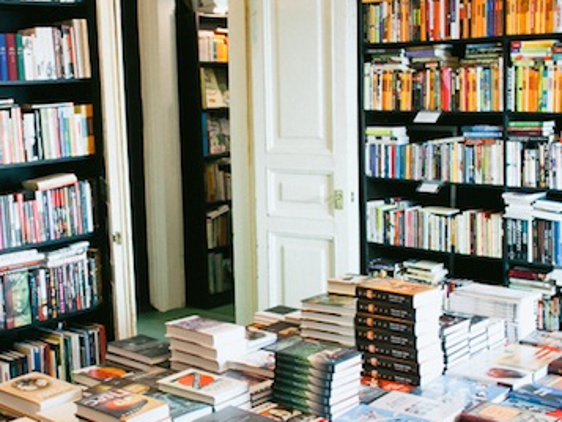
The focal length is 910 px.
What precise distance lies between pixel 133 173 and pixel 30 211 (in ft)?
9.75

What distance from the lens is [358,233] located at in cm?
515

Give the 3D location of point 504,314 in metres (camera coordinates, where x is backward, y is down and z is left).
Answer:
(-3.22, 0.35, -0.76)

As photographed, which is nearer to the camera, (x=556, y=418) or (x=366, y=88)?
(x=556, y=418)

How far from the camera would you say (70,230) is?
425 centimetres

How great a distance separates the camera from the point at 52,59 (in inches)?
163

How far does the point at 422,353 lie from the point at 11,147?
213cm

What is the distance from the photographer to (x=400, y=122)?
5.41 metres

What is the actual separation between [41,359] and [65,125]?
1087mm

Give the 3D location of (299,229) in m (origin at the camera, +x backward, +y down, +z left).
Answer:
(-5.31, 0.11, -0.10)

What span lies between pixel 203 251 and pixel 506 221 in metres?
2.97

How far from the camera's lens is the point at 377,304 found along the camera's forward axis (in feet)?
9.19

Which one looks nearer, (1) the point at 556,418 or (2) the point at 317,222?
(1) the point at 556,418

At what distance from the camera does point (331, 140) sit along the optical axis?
5.14 meters

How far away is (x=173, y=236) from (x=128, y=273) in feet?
9.00

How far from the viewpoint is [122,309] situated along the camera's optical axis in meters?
4.36

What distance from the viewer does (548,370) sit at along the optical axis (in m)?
2.95

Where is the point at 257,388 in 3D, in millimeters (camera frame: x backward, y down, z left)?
(-2669, 518, 73)

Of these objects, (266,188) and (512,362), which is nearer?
(512,362)

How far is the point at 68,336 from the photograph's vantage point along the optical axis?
165 inches

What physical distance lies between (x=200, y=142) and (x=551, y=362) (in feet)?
14.8

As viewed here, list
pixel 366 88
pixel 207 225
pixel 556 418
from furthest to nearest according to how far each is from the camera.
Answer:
pixel 207 225, pixel 366 88, pixel 556 418

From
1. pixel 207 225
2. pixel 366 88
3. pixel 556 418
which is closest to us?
pixel 556 418
